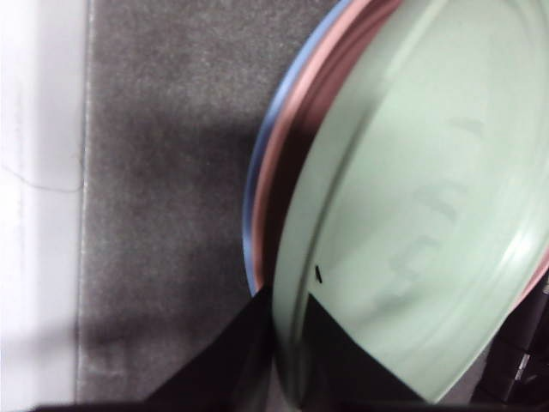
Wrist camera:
Say the depth of pixel (353,269). Round it. Answer: 16cm.
how far pixel (300,342) from pixel (51,267)
Round it. Answer: 9cm.
distance camera pixel (300,342)
Round it. Answer: 10cm.
i need the depth for pixel (175,202)
Round it. Answer: 14cm.
How distant is pixel (108,246) from pixel (353,269)? Round it. Answer: 9cm.
Is pixel (41,381) farther from the camera than pixel (468,323)? Yes or no? Answer: No.
